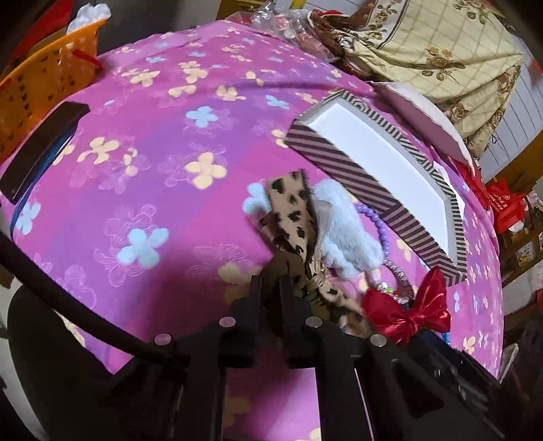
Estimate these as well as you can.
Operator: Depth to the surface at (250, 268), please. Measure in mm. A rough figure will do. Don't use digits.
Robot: One hundred fifty-five millimetres
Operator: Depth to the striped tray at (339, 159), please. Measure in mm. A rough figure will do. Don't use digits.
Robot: Two hundred eight millimetres
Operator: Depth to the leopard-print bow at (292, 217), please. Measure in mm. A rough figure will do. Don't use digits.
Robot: One hundred thirty-nine millimetres
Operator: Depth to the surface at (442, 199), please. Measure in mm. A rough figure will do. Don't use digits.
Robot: Three hundred forty-four millimetres
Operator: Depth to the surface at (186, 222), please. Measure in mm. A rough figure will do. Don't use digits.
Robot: One hundred fifty-four millimetres
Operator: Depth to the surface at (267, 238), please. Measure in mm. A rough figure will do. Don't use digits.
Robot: One hundred seventy-one millimetres
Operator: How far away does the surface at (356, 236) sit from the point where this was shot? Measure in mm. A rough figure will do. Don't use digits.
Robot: One hundred forty-five millimetres
